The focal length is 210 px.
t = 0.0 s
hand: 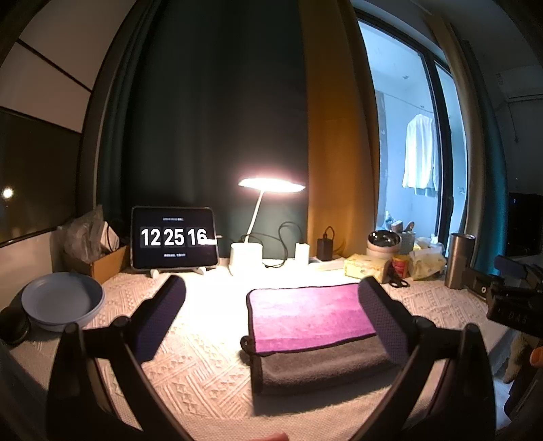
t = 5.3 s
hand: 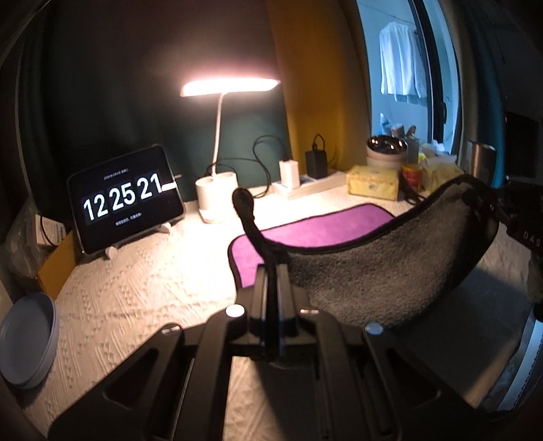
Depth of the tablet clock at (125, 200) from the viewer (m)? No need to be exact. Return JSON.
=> {"result_m": 0.36}
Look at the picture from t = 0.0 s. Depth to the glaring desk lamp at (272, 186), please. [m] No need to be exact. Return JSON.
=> {"result_m": 0.48}
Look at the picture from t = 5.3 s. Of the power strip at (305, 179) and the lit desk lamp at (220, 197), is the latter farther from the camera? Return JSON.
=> {"result": false}
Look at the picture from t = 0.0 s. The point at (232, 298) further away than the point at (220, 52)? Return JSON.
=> {"result": false}
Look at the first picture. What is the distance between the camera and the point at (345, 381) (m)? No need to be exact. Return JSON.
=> {"result_m": 0.19}
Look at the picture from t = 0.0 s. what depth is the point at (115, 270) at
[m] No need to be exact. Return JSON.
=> {"result_m": 0.41}
